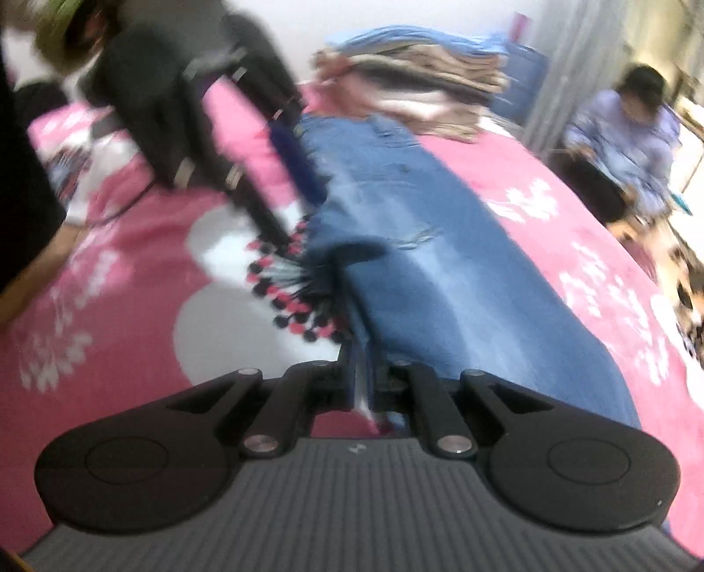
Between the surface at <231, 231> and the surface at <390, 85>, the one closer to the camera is the surface at <231, 231>.
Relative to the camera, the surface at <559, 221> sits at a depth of 34.0 centimeters.
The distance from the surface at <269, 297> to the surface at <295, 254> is 3.7 centimeters.
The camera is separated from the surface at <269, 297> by 18.0 centimeters.
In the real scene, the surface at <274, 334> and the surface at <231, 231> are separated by 9.3 centimeters, point to point.
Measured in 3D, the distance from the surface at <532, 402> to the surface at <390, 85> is 43.5 centimeters.
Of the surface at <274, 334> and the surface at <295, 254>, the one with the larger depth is the surface at <295, 254>.
